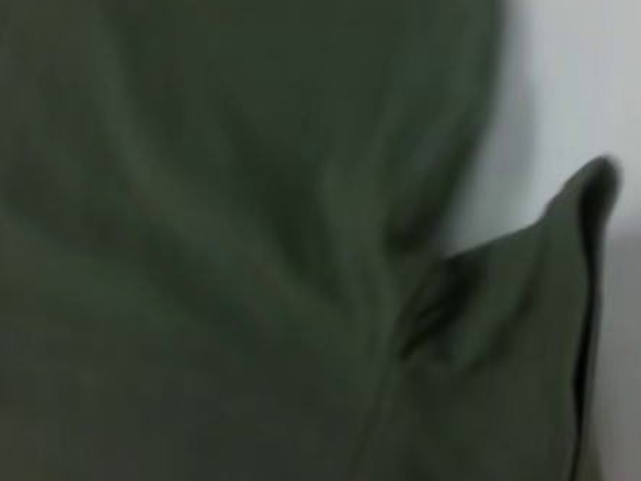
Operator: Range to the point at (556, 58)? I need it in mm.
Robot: 295 millimeters
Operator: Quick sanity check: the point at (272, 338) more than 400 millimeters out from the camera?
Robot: no
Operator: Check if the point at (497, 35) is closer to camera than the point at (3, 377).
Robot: yes
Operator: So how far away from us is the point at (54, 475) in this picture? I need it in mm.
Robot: 337 millimeters
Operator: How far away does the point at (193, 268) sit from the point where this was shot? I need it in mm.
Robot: 333 millimeters
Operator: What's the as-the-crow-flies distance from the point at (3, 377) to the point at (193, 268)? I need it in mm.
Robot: 97 millimeters
